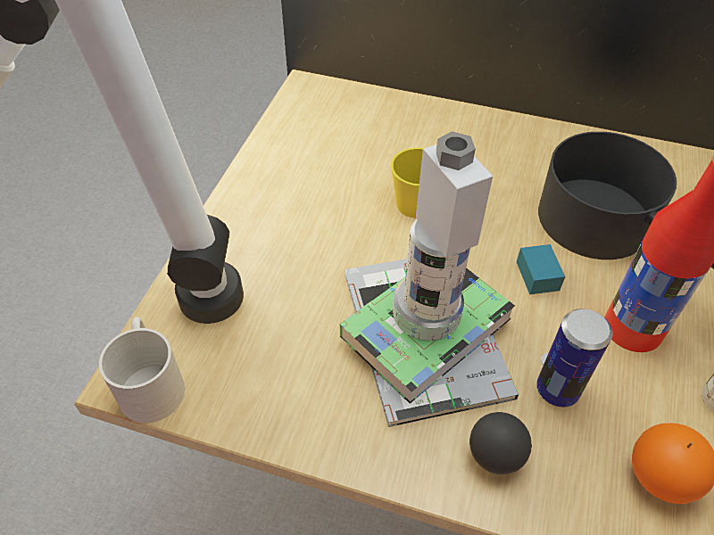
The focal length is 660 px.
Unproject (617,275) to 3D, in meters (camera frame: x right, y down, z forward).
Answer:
(0.361, 0.012, 0.923)

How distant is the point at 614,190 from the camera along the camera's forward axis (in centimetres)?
102.7

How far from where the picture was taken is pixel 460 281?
73.5 centimetres

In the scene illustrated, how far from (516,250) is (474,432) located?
32.5 centimetres

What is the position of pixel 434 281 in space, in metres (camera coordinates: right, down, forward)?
(0.083, 0.015, 0.718)

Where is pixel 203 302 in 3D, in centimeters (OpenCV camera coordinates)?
(-19.5, 4.5, 84.6)

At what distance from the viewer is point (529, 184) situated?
1.041 m

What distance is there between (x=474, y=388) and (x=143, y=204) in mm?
1500

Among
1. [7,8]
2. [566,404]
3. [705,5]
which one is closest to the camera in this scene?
[7,8]

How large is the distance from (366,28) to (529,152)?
0.345 m

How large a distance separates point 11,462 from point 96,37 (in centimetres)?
125.8

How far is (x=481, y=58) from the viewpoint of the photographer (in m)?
1.100

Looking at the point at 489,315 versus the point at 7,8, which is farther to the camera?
the point at 489,315

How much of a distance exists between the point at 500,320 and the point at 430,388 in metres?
0.127

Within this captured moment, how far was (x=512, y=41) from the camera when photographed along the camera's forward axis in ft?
3.483

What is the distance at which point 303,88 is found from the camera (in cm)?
119.7

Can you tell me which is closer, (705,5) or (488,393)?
(488,393)

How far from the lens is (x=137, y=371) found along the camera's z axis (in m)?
0.817

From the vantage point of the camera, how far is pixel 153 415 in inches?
30.17

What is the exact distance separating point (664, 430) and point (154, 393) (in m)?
0.550

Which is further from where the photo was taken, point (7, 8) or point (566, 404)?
point (566, 404)

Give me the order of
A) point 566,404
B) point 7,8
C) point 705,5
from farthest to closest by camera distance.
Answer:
point 705,5, point 566,404, point 7,8

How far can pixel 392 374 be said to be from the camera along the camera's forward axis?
0.779m
